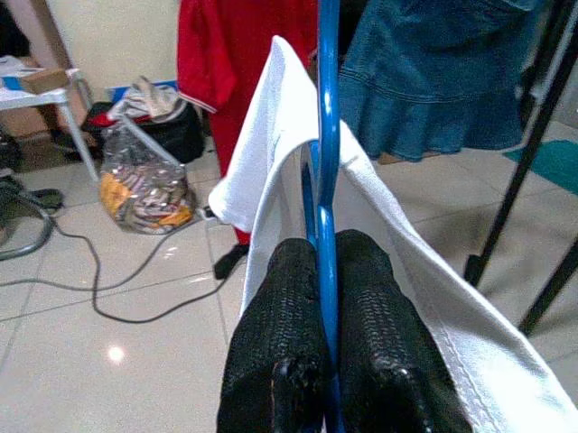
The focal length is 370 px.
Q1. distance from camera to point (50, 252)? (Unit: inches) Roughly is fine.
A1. Estimated at 45 inches.

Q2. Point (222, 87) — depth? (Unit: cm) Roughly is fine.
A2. Around 76 centimeters.

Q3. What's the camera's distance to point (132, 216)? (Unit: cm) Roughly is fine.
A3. Around 113 centimeters.

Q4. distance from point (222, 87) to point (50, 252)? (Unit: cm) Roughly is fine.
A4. approx 84 centimeters

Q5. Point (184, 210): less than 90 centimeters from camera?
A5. nope

